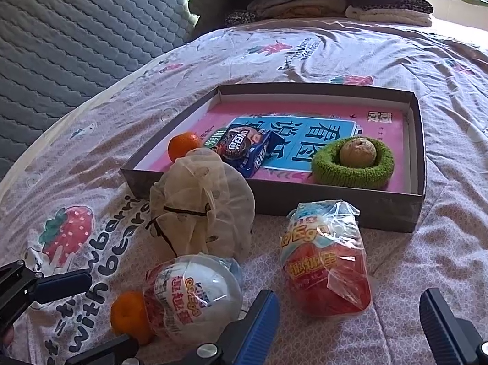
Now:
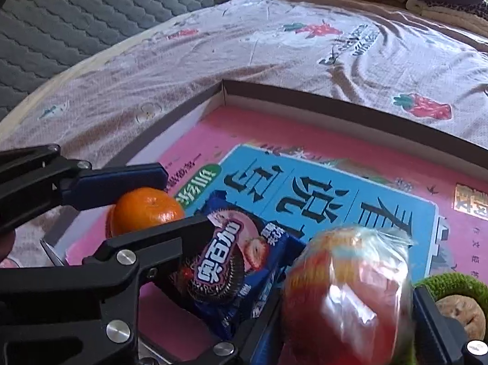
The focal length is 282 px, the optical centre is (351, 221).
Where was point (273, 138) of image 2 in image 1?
[255, 111]
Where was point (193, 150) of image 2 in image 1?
[209, 124]
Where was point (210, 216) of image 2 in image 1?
[231, 131]
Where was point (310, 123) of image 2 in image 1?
[277, 100]
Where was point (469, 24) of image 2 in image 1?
[402, 17]
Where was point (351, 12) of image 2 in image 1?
[298, 30]
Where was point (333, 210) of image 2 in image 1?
[294, 131]
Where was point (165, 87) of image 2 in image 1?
[175, 100]
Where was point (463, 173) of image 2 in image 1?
[374, 106]
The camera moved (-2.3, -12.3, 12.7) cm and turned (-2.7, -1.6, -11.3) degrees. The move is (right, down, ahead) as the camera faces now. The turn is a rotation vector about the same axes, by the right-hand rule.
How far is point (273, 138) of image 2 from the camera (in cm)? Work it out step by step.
Same point in image 1: (255, 111)
Lens distortion: too large to triangulate
Depth: about 22.5 cm
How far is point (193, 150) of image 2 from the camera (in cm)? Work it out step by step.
Same point in image 1: (209, 124)
Lens distortion: too large to triangulate
Depth: about 20.4 cm
